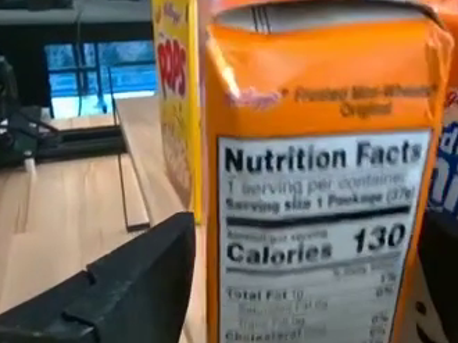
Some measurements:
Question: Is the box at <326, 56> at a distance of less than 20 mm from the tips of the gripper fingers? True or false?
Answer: False

